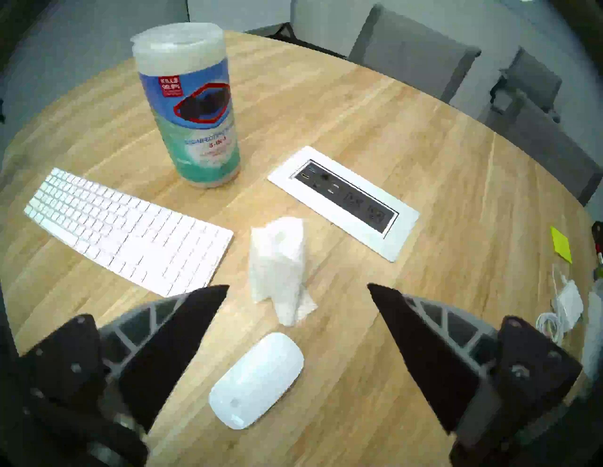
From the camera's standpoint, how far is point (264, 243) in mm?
255

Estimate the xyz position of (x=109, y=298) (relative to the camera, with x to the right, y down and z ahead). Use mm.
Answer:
(-245, 91, 262)

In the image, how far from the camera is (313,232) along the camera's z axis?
34.3 centimetres

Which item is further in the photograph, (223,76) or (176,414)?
(223,76)

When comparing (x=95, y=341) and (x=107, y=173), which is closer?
(x=95, y=341)

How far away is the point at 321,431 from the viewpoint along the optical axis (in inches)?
8.45

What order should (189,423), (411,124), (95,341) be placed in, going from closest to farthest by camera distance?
(95,341), (189,423), (411,124)

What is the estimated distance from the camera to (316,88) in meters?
0.575

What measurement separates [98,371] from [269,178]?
1.215 ft

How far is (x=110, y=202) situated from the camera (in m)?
0.327

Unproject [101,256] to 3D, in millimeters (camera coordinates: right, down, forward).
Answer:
(-275, 39, 284)

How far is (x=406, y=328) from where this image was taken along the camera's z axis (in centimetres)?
8.4

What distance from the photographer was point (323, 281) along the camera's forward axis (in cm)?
30.5

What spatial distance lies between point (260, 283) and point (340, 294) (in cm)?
10.6

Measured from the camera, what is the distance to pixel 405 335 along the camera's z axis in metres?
0.084

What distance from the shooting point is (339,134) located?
0.478 meters

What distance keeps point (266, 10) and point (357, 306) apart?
8.778 feet

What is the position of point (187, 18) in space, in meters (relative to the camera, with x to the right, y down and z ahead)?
(-0.921, -1.743, 1.545)

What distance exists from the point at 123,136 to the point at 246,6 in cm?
214.4

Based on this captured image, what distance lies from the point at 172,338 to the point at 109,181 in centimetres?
42.6

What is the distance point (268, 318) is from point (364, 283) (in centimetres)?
13.5

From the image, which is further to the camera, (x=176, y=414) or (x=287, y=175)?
(x=287, y=175)

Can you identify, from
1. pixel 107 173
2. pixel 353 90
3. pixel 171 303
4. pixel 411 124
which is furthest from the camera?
pixel 353 90
